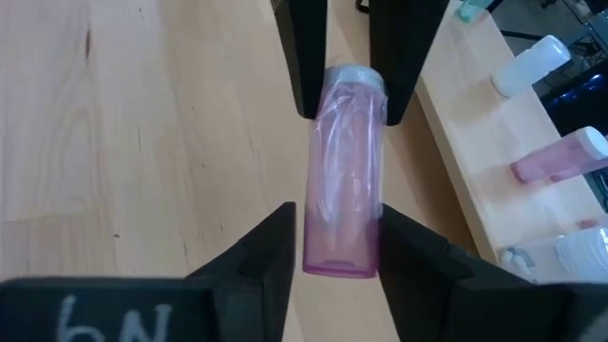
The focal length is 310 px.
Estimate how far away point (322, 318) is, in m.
0.201
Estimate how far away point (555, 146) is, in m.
0.254
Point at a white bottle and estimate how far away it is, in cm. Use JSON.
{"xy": [545, 56], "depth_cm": 30.0}
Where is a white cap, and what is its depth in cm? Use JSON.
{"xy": [345, 72], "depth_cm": 9.4}
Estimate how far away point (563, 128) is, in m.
2.365
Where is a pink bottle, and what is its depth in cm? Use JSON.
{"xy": [345, 170], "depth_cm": 9.0}
